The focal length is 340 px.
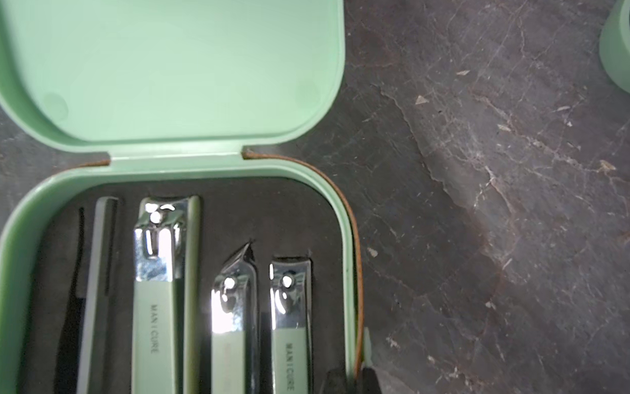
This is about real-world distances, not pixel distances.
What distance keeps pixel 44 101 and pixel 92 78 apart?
0.059ft

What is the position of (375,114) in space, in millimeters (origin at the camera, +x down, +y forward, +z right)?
(-40, 180, 33)

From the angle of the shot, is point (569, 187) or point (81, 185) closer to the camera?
point (81, 185)

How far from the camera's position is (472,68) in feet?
0.558

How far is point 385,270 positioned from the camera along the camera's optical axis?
166 millimetres

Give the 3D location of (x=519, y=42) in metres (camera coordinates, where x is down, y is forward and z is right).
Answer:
(-0.074, 0.166, 0.105)

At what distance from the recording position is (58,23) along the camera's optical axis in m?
0.112

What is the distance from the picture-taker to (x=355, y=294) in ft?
0.338

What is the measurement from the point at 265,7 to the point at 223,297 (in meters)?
0.082

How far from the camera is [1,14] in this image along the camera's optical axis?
11.2 cm

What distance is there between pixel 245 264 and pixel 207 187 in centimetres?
2.7

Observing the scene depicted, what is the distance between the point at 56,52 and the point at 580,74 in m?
0.212

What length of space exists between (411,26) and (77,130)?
0.158 metres

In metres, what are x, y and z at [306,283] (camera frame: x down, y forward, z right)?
(0.025, 0.107, -0.002)

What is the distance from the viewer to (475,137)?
0.538ft

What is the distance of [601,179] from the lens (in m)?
0.145

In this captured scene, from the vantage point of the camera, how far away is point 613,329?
134mm

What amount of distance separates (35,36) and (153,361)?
9.7cm

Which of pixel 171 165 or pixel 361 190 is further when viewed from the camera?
pixel 361 190

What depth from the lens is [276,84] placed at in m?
0.112
